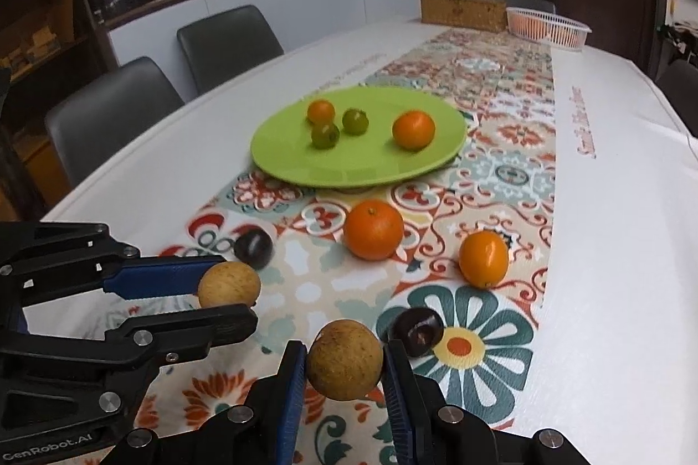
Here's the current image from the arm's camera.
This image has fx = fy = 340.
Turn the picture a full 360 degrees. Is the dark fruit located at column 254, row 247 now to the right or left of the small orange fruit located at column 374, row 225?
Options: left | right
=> left
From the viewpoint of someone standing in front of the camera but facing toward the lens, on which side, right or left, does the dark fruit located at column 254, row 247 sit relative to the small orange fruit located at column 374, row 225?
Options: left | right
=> right
